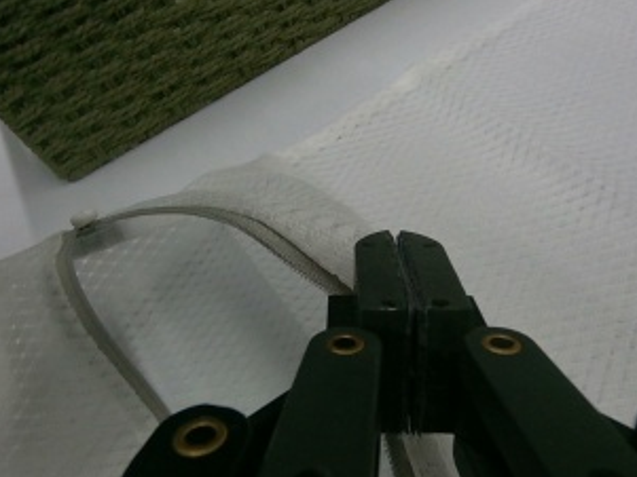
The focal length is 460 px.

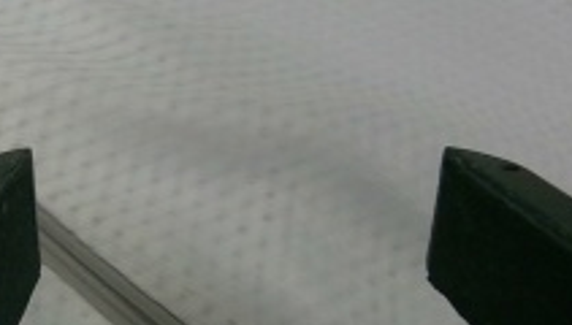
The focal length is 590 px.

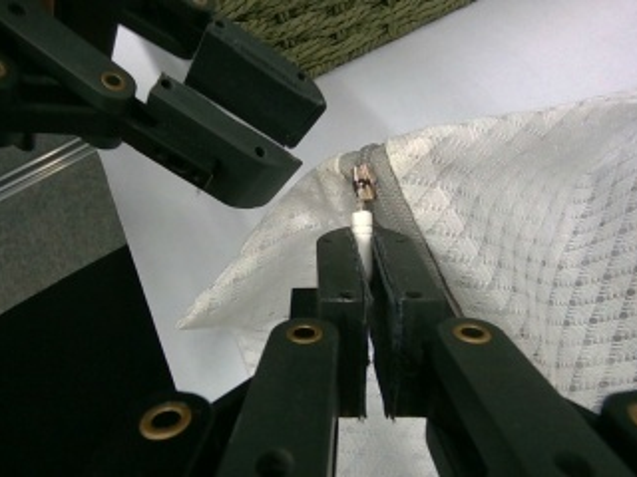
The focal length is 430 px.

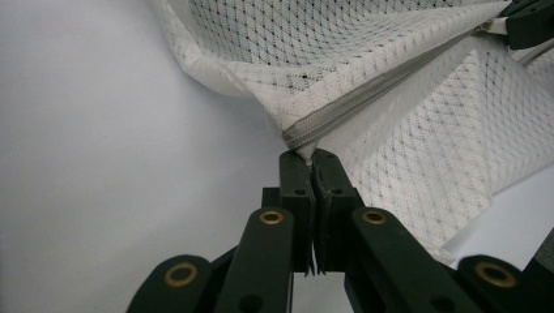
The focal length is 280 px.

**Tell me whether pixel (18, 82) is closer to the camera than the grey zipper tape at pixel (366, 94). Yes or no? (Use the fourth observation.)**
No

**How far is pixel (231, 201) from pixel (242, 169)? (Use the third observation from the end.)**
1.1 cm

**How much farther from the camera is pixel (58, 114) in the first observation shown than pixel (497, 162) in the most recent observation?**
11.8 cm

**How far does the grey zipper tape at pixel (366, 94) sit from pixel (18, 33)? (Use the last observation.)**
24.3 cm

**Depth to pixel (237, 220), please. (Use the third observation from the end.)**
15.9 cm

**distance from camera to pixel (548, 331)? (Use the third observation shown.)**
14.4 cm

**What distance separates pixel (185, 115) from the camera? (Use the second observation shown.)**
17.0 cm

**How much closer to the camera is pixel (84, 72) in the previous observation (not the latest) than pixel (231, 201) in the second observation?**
6.5 cm

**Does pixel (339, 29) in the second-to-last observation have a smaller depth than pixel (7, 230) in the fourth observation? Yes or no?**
No

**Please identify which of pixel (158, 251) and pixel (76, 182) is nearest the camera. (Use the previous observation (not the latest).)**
Pixel (158, 251)

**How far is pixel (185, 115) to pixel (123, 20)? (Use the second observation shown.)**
3.9 cm

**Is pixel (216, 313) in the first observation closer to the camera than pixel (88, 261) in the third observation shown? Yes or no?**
Yes

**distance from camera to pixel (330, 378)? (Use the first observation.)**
6.4 cm

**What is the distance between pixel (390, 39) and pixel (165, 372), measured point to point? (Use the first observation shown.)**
25.9 cm

